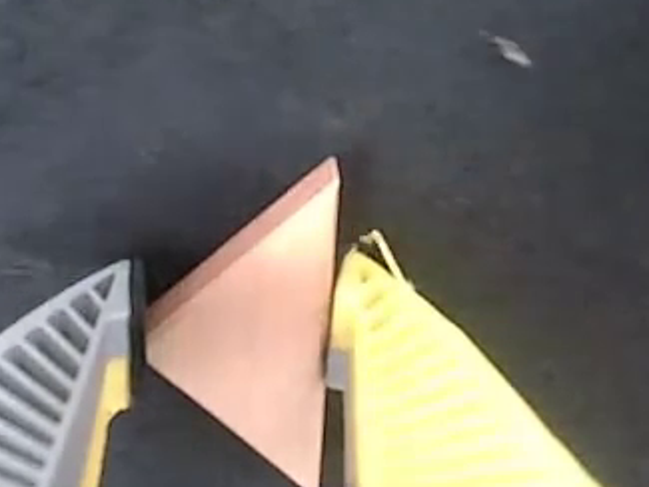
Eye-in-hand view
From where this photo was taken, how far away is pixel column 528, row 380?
0.133 meters
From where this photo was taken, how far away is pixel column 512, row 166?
0.115 meters
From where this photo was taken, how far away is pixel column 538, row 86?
0.109 meters
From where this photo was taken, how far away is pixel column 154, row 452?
0.133 meters
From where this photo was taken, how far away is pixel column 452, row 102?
0.109 meters
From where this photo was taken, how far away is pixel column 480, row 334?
0.128 meters
